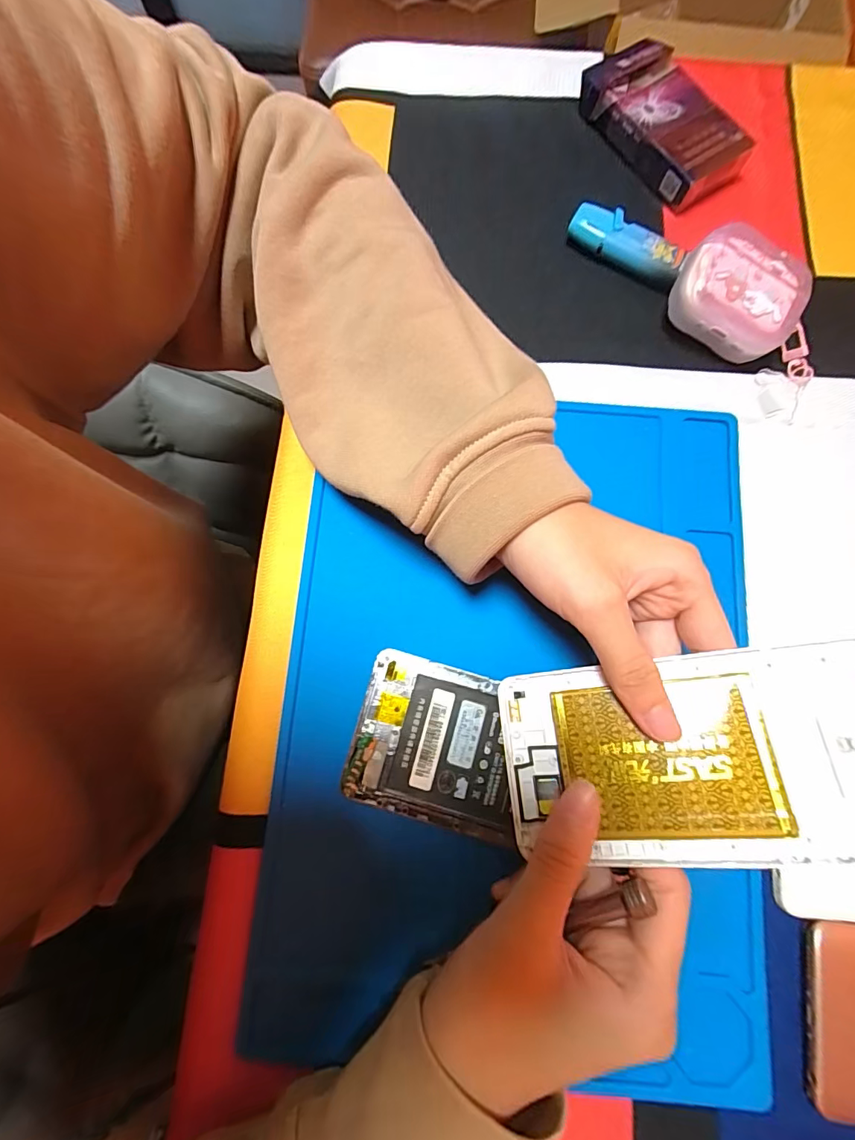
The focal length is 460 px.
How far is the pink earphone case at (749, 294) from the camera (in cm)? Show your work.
Edge pixels: (684, 259), (795, 332)
Actual size ≈ 7.3 cm
Size in pixels = √((795 - 684)² + (332 - 259)²) = 133 px
Distance from the camera = focal length · actual size / size in pixels = 460 · 7.3 / 133 = 25.2 cm
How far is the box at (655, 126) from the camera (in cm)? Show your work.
Edge pixels: (604, 57), (721, 187)
Actual size ≈ 10.8 cm
Size in pixels = √((721 - 604)² + (187 - 57)²) = 175 px
Distance from the camera = focal length · actual size / size in pixels = 460 · 10.8 / 175 = 28.4 cm
